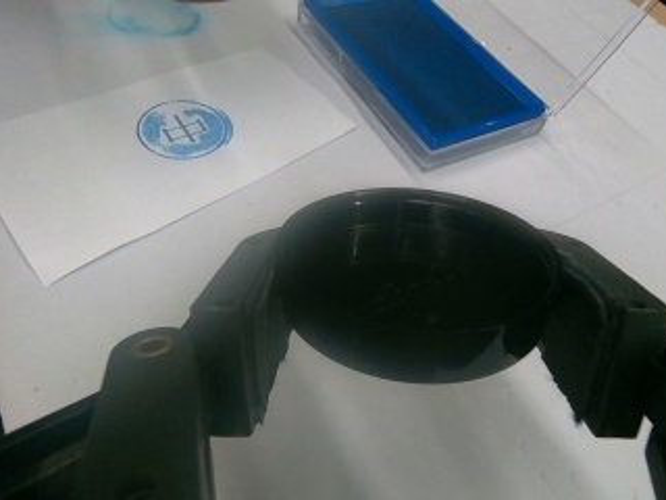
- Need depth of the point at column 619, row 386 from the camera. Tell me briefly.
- Estimated at 70mm.
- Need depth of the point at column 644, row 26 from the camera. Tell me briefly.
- Estimated at 358mm.
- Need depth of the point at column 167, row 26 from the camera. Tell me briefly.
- Estimated at 259mm.
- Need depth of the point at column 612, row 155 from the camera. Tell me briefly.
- Estimated at 250mm.
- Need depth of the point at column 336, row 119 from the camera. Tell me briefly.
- Estimated at 232mm.
